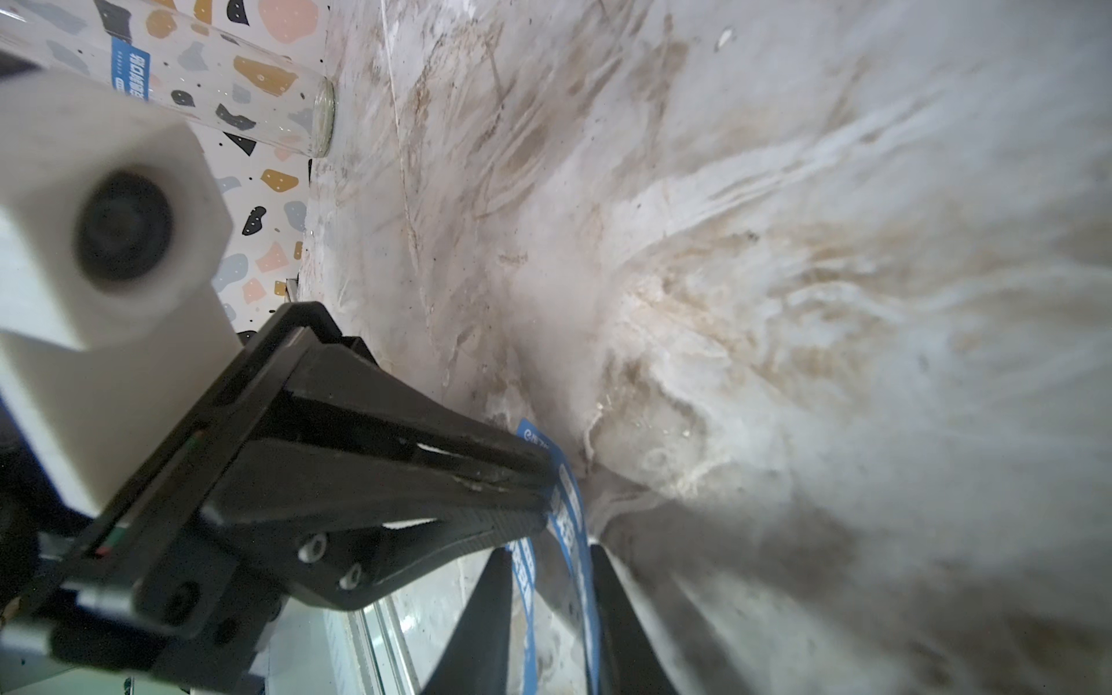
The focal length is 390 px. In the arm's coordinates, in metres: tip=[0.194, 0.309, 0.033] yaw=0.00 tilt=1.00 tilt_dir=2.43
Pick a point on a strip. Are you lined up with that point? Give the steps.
Strip: pixel (568, 517)
Going straight down, the gripper lands at: (602, 548)
Gap right in the image ≈ -0.011 m
Gap up in the image ≈ 0.005 m
Image right, in the arm's axes = (cos(yaw), sin(yaw)) = (cos(0.00), sin(0.00)) = (1.000, 0.000)
Image up, in the arm's axes = (-sin(yaw), cos(yaw)) = (0.000, 1.000)
Move = gap right * image right + gap up * image up = -0.011 * (1.000, 0.000) + 0.005 * (0.000, 1.000) = (-0.011, 0.005) m
New position = tip + move = (0.194, 0.309) + (-0.011, 0.005) = (0.183, 0.314) m
Length of the move = sqrt((-0.011)^2 + 0.005^2) = 0.012 m
Lined up (within 0.02 m)? 0.012 < 0.02, so yes
